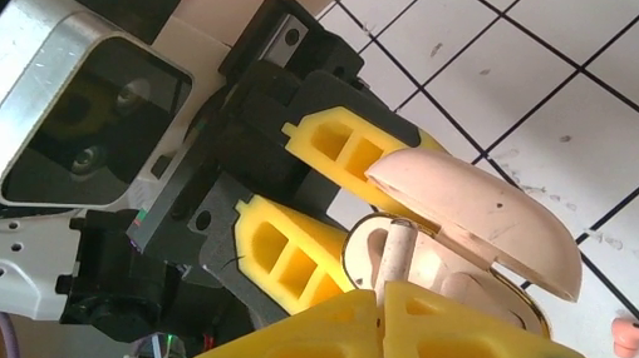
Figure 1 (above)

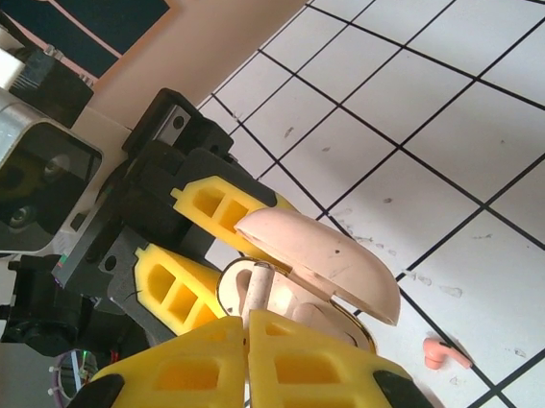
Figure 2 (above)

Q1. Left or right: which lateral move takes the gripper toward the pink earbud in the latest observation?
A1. right

